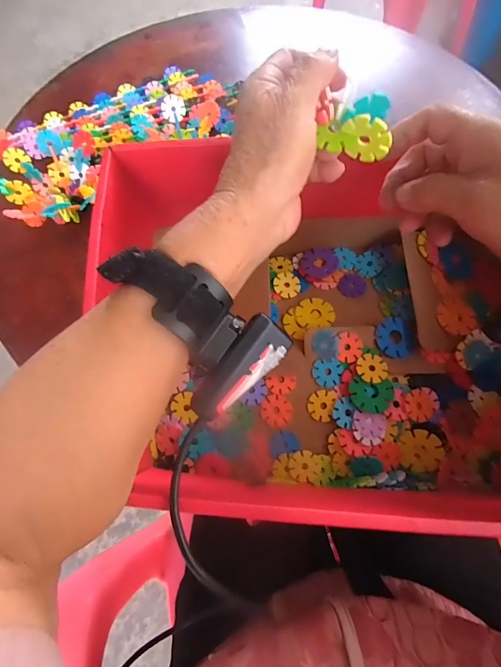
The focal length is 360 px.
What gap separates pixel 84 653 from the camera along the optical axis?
0.295 metres

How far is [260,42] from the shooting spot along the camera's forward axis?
621 millimetres

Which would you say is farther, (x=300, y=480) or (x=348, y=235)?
(x=348, y=235)

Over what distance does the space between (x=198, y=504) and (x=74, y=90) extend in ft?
2.234

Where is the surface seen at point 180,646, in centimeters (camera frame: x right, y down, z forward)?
(-7.6, 34.0, 39.5)

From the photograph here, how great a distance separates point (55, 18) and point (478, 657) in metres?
2.105

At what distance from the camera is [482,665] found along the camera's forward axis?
0.206 meters

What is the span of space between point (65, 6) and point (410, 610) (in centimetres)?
213.0

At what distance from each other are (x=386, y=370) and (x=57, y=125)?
1.897 ft

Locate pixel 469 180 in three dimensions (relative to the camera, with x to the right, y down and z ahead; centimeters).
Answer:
(12.6, -8.8, 21.0)

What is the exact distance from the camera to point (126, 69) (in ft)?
2.053

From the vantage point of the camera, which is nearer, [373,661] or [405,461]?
[373,661]

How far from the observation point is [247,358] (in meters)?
0.215

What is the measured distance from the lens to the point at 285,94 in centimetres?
19.2

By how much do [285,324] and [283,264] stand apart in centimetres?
8.3

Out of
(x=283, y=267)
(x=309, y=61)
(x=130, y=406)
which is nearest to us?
(x=130, y=406)

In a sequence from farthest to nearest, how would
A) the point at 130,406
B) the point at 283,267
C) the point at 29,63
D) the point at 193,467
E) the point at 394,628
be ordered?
the point at 29,63
the point at 283,267
the point at 193,467
the point at 394,628
the point at 130,406

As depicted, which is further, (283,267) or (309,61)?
(283,267)

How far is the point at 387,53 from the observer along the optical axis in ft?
1.966

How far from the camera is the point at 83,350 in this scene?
0.173m

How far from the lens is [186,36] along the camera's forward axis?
2.149 feet

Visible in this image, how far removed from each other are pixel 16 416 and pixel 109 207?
18.8cm

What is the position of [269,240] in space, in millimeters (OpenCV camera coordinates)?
(11, -53, 207)
